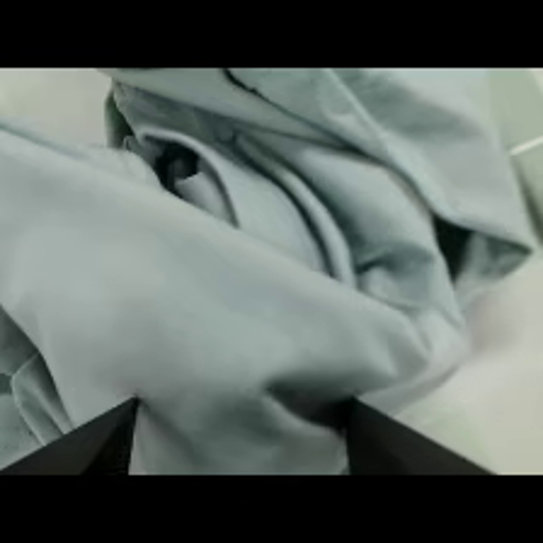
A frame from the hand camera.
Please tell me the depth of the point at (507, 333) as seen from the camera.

Approximately 24.1 cm

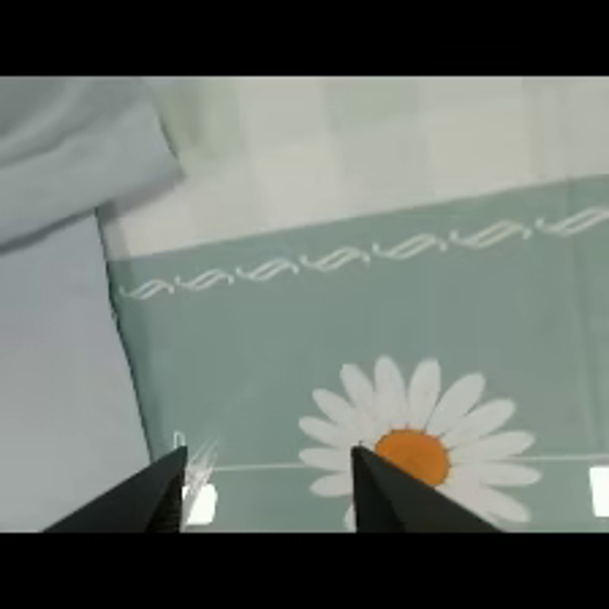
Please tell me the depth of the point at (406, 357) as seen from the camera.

Approximately 31.3 cm

